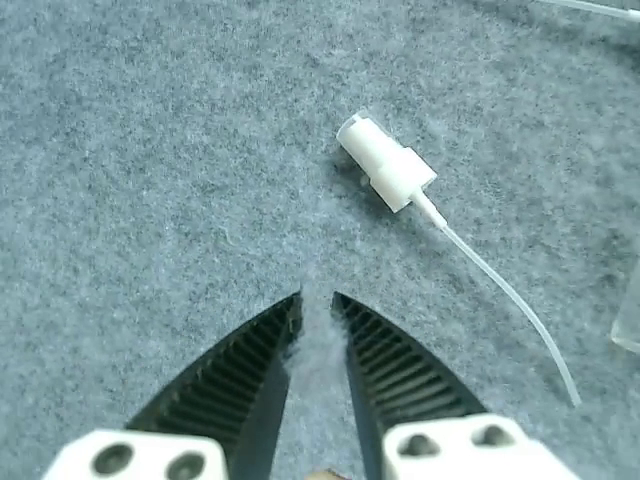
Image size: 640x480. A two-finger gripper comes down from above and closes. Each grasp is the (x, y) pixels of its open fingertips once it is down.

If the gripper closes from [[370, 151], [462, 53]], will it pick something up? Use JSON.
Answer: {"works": false, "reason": "finger_hits_object"}

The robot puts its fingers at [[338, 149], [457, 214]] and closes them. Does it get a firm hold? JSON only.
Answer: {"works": false, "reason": "slips"}

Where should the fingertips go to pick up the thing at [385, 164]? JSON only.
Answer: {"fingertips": [[358, 217], [436, 146]]}

